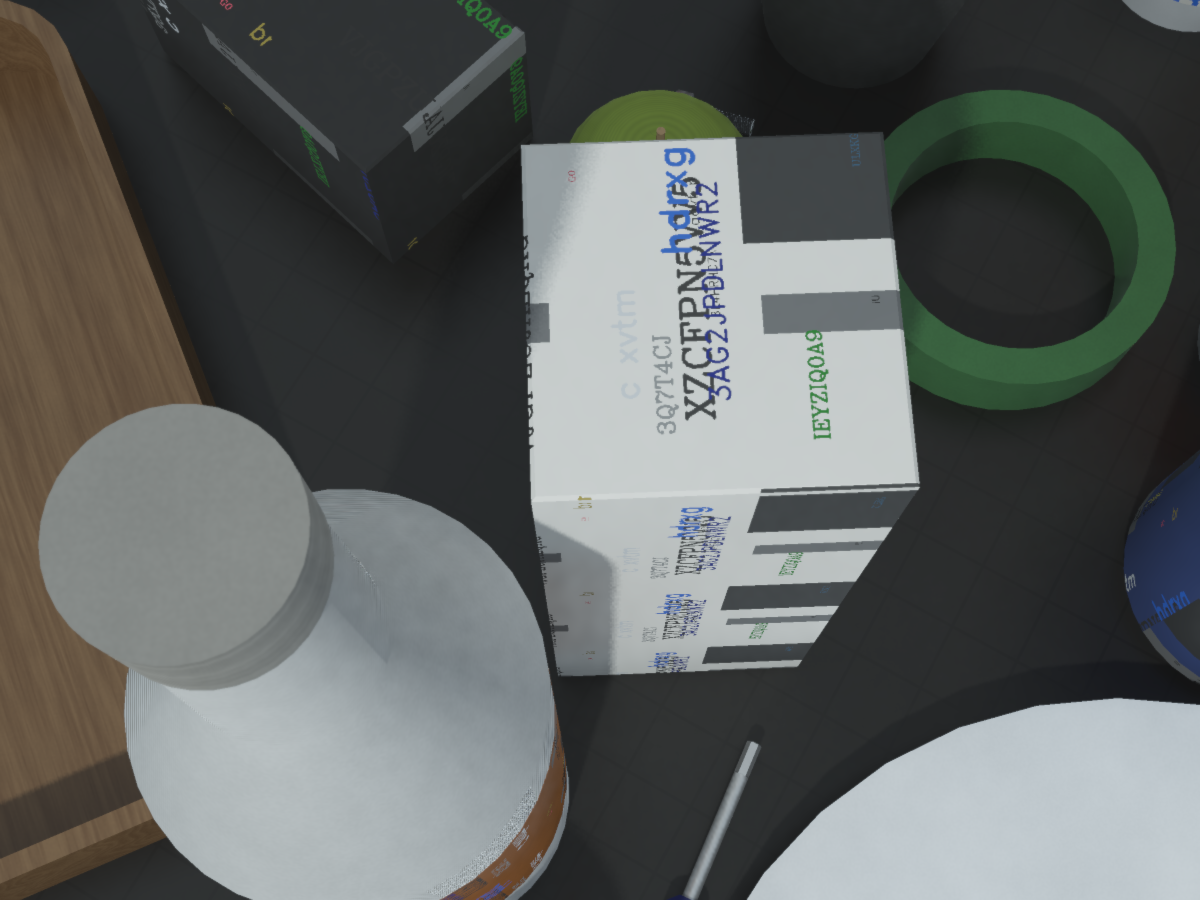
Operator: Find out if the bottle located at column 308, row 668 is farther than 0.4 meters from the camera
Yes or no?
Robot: No.
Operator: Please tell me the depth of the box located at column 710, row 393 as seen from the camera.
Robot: Approximately 0.297 meters.
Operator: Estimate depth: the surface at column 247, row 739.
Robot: 0.230 meters or so.
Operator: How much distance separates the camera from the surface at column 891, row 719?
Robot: That's 0.472 meters.
